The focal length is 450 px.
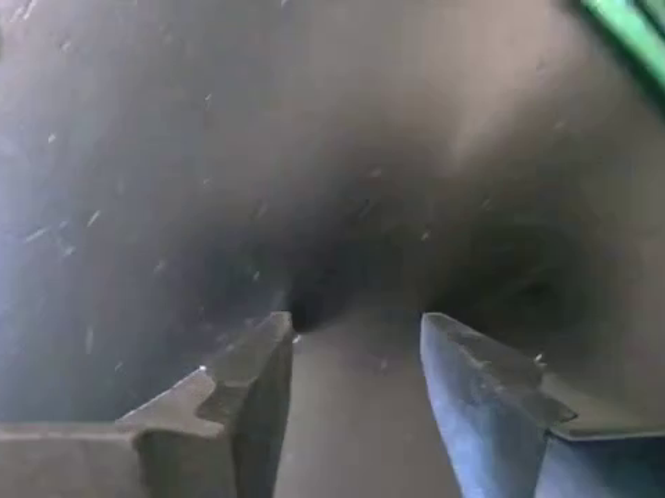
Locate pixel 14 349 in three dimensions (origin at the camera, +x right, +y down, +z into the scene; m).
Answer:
(-0.086, 0.027, 0.118)

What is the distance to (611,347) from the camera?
0.106 meters

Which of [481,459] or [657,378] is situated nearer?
[481,459]

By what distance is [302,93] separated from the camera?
0.332 ft

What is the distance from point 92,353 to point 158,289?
27 millimetres

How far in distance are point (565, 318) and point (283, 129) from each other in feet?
0.260

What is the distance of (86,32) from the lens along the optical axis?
0.102 m

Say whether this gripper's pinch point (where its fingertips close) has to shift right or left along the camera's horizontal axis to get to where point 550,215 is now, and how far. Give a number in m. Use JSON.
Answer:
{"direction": "right", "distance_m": 0.042}

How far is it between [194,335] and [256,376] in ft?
0.161

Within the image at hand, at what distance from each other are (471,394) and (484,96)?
0.063 meters

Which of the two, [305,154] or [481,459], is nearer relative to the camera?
[481,459]

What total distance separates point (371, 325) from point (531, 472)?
52 mm

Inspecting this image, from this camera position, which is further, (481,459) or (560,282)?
(560,282)

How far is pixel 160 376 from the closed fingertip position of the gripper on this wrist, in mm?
54

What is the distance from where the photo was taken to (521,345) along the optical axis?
10.8cm

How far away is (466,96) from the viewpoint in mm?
99

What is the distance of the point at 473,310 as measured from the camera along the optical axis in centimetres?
10.7

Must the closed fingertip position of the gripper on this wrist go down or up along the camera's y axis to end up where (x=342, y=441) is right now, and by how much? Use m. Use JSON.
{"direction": "down", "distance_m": 0.030}

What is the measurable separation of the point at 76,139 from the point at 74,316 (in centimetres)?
4.5

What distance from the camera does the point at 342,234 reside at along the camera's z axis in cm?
10.6

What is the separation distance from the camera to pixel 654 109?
0.317ft

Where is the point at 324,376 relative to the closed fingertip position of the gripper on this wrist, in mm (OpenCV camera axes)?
(-9, 12, 3)

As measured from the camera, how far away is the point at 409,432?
0.114 m

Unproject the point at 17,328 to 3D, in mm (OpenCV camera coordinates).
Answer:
(-85, 21, 116)

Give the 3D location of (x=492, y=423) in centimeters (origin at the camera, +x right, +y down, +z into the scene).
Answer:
(2.6, 2.8, 7.3)
